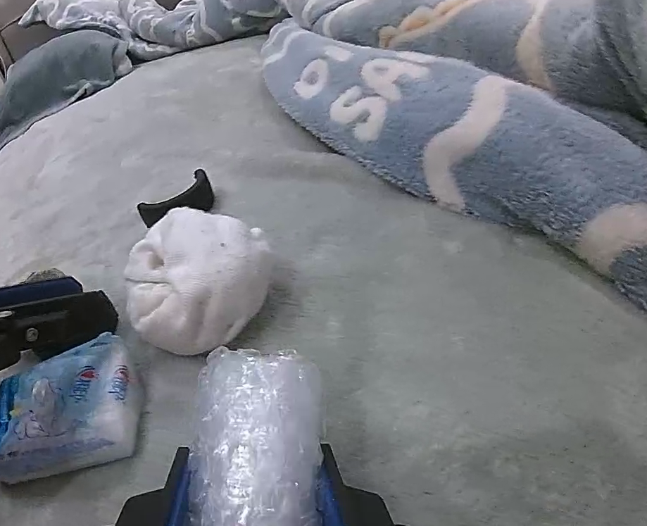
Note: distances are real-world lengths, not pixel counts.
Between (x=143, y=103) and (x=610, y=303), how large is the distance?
0.593 m

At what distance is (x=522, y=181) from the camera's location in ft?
0.605

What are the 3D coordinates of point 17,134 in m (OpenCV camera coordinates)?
(-0.640, -0.319, 0.746)

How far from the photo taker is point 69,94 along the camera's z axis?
2.645 ft

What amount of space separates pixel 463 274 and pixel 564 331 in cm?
5.1

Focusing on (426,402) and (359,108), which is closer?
(426,402)

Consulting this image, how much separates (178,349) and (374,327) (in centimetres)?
7.9

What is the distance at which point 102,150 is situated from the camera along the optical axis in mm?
430

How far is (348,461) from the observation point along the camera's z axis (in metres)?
0.127

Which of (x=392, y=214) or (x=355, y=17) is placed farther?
(x=355, y=17)

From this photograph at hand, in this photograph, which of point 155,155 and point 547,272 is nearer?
point 547,272

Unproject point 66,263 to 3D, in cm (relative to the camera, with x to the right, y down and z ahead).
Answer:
(-17.2, -0.5, 25.7)

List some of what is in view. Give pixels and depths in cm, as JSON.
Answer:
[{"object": "bed", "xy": [431, 377], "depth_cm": 14.7}]

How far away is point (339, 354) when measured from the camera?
0.162 meters

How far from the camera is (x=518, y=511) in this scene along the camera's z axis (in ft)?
0.343

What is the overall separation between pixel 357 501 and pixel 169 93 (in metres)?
0.606

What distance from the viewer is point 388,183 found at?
256 millimetres

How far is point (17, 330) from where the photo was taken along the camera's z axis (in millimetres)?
126
